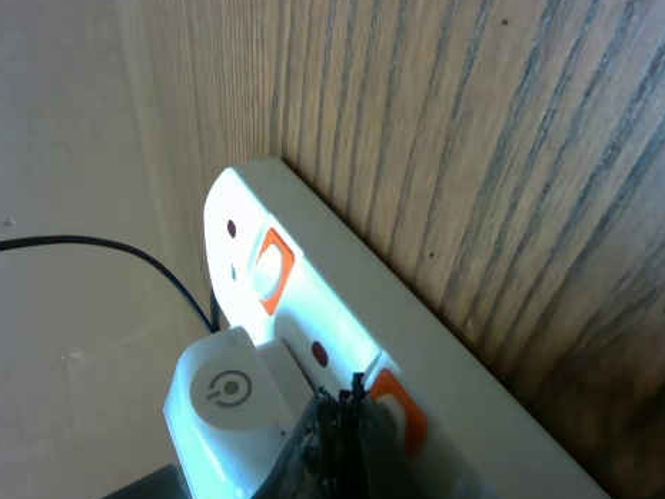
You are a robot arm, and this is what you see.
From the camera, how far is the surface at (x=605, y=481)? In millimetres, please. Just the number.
79
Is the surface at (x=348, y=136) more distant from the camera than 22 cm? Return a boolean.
False
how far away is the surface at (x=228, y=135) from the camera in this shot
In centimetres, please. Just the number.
19.7
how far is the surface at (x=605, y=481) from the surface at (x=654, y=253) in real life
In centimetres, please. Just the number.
4.4
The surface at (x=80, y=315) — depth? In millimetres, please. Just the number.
491
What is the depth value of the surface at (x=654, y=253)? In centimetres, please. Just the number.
6.2
